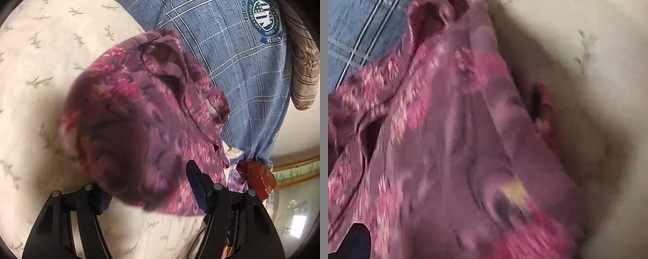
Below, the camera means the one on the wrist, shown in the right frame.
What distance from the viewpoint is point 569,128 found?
0.412ft

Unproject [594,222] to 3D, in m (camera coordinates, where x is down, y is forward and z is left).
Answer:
(0.036, 0.104, -0.044)

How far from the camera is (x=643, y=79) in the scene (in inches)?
3.70

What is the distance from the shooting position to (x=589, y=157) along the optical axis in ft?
0.370

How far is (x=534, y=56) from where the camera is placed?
0.152 m

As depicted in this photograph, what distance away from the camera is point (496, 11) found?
18.5cm

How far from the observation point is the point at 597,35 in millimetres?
114

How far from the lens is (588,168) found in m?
0.112

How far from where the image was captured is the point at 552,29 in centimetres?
13.9

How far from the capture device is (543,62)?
0.146 meters
